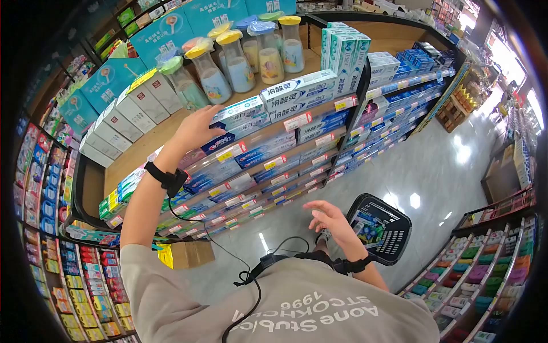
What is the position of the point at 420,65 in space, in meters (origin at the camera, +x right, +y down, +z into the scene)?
(0.671, -0.525, 0.513)

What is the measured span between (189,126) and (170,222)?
69.8 centimetres

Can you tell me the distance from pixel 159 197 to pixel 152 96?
417 mm

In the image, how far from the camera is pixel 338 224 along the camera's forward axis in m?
0.41

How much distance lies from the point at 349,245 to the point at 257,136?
42.0cm

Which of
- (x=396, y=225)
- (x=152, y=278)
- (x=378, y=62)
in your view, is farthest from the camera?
(x=396, y=225)

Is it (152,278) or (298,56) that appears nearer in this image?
(152,278)

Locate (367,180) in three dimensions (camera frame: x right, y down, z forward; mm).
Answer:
(871, 58, 1615)

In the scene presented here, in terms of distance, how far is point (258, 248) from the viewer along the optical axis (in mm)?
1617

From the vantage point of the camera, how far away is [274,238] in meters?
1.49

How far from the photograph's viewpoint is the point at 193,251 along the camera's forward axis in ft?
3.92

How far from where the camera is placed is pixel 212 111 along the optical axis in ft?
1.29

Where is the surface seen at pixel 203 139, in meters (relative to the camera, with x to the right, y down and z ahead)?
(-0.180, -0.082, 0.373)

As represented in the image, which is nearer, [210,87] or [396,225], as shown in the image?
[210,87]

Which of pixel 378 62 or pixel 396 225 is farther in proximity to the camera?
pixel 396 225

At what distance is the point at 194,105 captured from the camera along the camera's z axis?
50.5 cm

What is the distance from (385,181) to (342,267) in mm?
1512

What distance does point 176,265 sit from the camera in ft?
3.33

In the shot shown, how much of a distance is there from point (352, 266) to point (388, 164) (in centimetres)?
162.1

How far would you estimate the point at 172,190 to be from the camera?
36.2 centimetres

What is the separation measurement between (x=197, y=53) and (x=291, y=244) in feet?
4.71

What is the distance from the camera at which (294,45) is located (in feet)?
1.63

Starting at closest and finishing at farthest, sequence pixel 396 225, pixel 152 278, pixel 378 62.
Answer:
pixel 152 278
pixel 378 62
pixel 396 225
